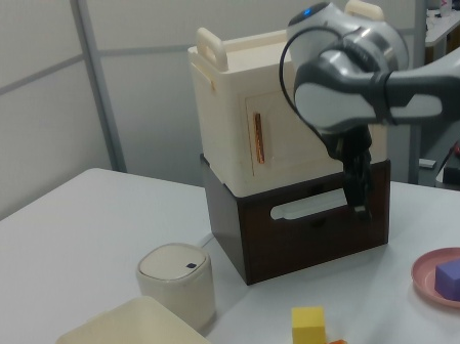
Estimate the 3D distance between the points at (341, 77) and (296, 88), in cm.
7.0
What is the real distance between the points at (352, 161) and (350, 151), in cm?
1.9
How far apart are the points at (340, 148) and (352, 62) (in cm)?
20.0
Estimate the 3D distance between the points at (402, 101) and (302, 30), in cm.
22.2
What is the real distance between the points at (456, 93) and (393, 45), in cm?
18.0
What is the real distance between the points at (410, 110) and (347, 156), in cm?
25.6
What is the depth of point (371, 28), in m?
0.852
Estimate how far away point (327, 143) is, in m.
1.006
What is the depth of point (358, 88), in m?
0.772
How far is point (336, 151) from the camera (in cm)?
100.0
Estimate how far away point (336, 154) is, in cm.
100.5
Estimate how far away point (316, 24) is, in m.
0.877
